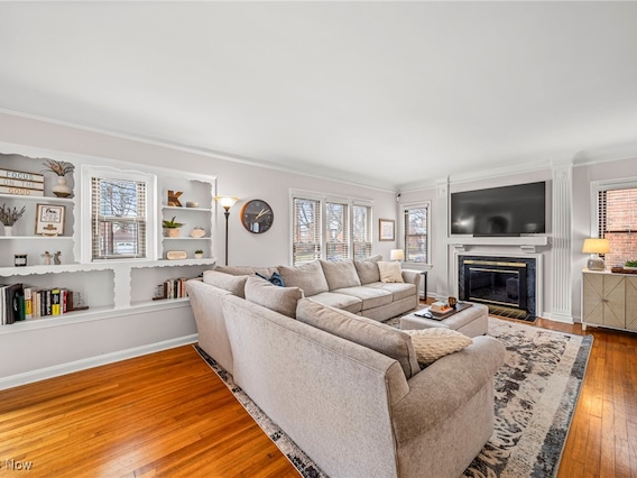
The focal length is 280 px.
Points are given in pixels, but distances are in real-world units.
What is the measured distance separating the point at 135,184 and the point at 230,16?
8.17ft

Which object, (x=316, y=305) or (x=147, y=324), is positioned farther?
(x=147, y=324)

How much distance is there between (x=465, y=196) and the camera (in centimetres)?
534

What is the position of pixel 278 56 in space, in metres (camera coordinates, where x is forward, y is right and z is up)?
(1.98, -0.27, 1.27)

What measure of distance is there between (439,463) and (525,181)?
5.00m

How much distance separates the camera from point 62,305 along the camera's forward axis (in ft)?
9.79

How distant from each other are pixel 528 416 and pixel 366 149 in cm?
338

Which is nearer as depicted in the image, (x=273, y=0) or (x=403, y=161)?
(x=273, y=0)

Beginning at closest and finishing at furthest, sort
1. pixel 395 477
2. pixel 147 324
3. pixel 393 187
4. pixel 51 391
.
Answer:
pixel 395 477, pixel 51 391, pixel 147 324, pixel 393 187

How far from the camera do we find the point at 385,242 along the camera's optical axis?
6.46 m

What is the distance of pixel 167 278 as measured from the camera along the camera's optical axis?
368 centimetres

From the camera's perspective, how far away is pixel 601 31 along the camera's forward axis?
1677 millimetres

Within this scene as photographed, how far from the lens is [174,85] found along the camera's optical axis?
237 cm

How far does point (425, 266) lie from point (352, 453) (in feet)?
17.5

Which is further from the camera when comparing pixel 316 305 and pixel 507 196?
pixel 507 196

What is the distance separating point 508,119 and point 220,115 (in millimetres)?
3007

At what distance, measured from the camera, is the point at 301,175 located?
497 centimetres

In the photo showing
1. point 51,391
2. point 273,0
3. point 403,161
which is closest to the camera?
point 273,0

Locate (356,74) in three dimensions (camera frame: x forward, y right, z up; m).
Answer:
(2.17, 0.30, 1.27)

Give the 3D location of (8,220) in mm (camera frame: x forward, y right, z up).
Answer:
(2730, -2850, 171)

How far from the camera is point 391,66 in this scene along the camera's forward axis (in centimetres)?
206

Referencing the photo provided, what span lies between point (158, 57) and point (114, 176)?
178 centimetres

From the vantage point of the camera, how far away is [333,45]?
1.85m
